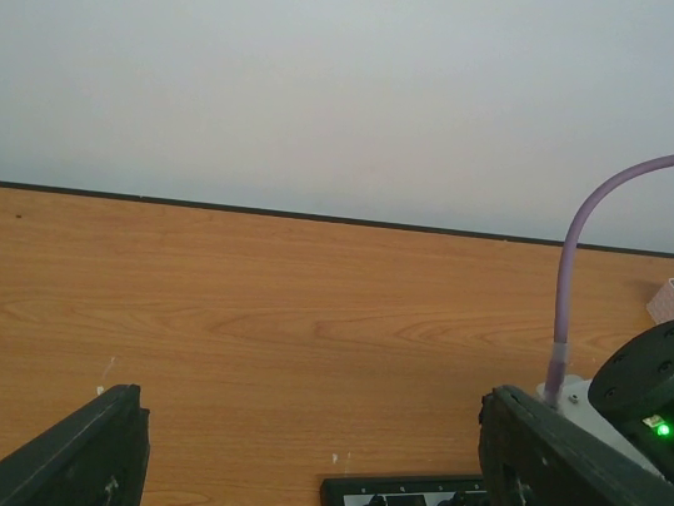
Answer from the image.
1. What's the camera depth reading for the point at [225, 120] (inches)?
23.9
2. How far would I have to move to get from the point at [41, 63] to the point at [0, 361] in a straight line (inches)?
13.4
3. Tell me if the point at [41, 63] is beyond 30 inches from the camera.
no
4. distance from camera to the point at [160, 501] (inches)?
13.8
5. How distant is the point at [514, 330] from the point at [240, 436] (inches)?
13.6
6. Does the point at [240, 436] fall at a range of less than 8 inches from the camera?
no
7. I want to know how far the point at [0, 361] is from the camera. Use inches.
15.9
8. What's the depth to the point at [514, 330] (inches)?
23.0
